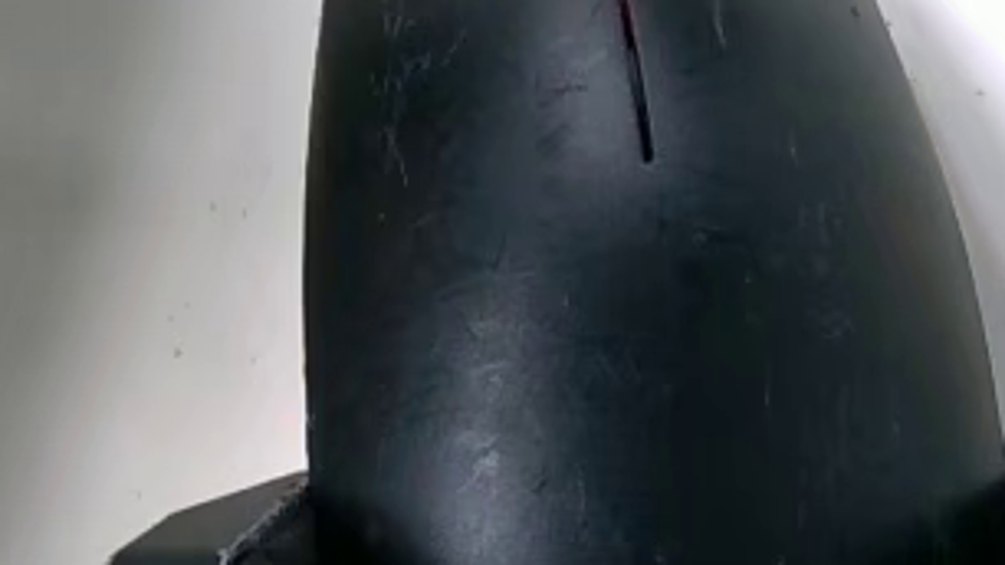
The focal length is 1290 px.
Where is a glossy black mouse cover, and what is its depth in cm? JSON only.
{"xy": [655, 438], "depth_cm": 8.8}
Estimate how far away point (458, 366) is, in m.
0.09
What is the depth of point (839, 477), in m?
0.09
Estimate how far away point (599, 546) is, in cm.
8.5
